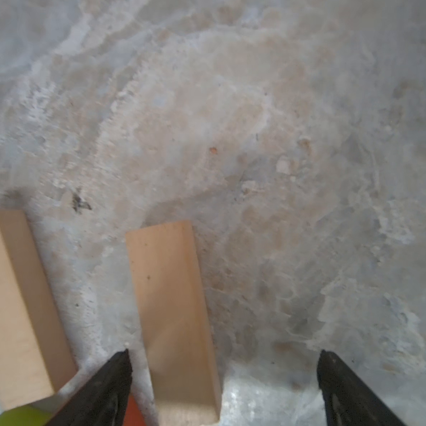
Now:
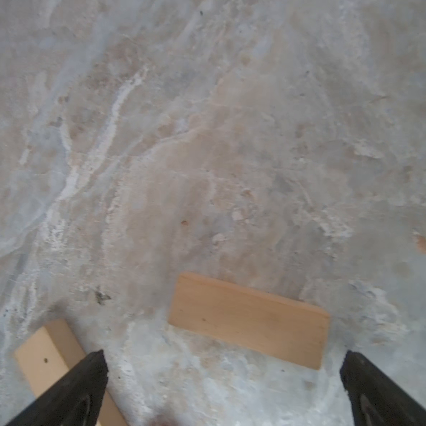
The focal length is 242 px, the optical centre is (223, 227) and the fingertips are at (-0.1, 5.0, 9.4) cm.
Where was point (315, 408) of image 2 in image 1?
[294, 413]
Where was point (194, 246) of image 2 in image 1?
[217, 184]
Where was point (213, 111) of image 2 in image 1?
[300, 15]
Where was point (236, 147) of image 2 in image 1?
[313, 77]
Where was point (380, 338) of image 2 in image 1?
[393, 366]
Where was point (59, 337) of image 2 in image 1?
[12, 232]
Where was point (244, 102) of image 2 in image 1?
[345, 20]
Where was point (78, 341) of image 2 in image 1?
[36, 246]
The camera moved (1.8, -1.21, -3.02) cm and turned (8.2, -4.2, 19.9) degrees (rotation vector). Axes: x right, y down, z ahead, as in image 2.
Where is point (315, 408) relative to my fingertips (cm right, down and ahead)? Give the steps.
Same point in image 1: (294, 413)
Lens distortion: small
Without the rotation = (294, 413) rotated by (-8.2, 4.2, -19.9) degrees = (400, 436)
Shift in x = 400 - 315 = 85 px
Pixels from centre = 400 - 223 = 177 px
Depth = (focal length × move right - pixels from centre × move ahead) / shift = (242 × 1.8 - 177 × (-3.02)) / 85 = (435.6 - (-534.54)) / 85 = 970.14 / 85 = 11.4 cm
Right of the camera ≈ 4.4 cm
Down from the camera ≈ 8.0 cm
From the fingertips = (right, down, depth) - fingertips = (4.4, 8.0, 11.4) - (-0.1, 5.0, 9.4) = (4.5, 3.0, 2.0) cm
Is that point where the fingertips would close? no
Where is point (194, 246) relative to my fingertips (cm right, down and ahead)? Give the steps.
Same point in image 1: (217, 184)
Lens distortion: small
Without the rotation = (217, 184) rotated by (-8.2, 4.2, -19.9) degrees = (226, 220)
Shift in x = 226 - 194 = 32 px
Pixels from centre = 226 - 223 = 3 px
Depth = (focal length × move right - pixels from centre × move ahead) / shift = (242 × 1.8 - 3 × (-3.02)) / 32 = (435.6 - (-9.06)) / 32 = 444.66 / 32 = 13.9 cm
Right of the camera = (x - centre x) × depth / focal length = (194 - 223) × 13.9 / 242 = -1.7 cm
Down from the camera = (y - centre y) × depth / focal length = (246 - 227) × 13.9 / 242 = 1.1 cm
From the fingertips = (right, down, depth) - fingertips = (-1.7, 1.1, 13.9) - (-0.1, 5.0, 9.4) = (-1.6, -3.9, 4.5) cm
Is that point where the fingertips would close? no
